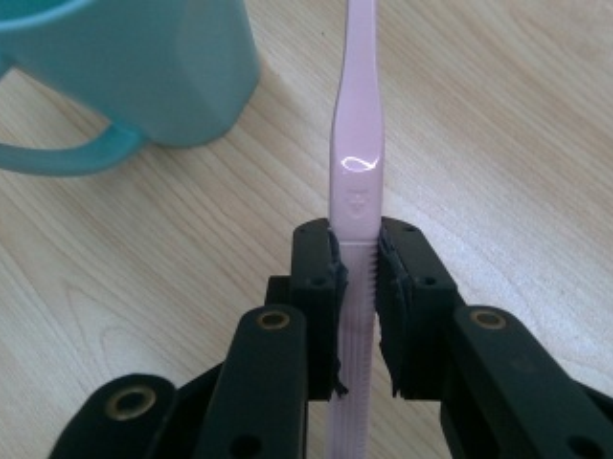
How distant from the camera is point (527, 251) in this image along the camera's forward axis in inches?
6.76

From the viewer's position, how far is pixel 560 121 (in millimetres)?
179

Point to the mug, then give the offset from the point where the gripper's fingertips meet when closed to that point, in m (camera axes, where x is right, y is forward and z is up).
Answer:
(104,65), offset (-0.071, 0.011, 0.054)

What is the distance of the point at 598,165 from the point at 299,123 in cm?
13.2

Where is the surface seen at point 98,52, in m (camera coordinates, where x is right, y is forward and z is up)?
(-0.057, 0.116, 0.049)

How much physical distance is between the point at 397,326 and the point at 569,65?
0.560 feet

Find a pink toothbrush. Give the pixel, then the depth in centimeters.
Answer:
(357, 144), 9.3 centimeters

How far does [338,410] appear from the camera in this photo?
0.361ft

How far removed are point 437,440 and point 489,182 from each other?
10.9 cm

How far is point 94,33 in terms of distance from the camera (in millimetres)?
109

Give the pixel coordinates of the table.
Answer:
(583, 173)

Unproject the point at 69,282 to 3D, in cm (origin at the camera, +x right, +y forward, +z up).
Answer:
(-11.2, 19.9, -2.5)

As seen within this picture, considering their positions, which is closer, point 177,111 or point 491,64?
point 177,111

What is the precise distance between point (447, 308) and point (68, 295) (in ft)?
0.608

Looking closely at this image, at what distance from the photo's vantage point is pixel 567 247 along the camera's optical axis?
0.170 m

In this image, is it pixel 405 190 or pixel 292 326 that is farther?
pixel 405 190

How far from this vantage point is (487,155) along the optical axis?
0.593 ft

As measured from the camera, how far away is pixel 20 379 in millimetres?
194

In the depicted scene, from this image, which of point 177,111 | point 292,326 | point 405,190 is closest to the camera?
point 292,326

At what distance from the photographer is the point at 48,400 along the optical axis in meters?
0.191
